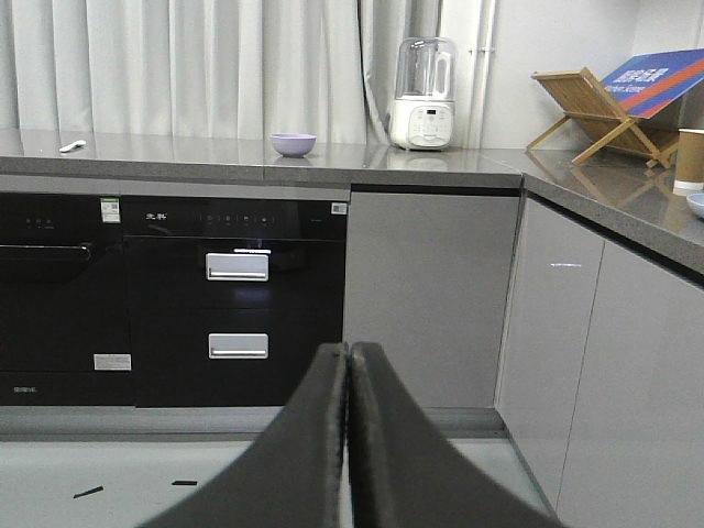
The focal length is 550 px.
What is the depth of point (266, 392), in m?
1.614
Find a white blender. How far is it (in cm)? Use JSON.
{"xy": [424, 103], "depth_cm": 180.0}
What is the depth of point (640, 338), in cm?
90.2
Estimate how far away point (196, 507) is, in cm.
6.1
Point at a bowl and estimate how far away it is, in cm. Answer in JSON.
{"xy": [292, 145], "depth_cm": 152.6}
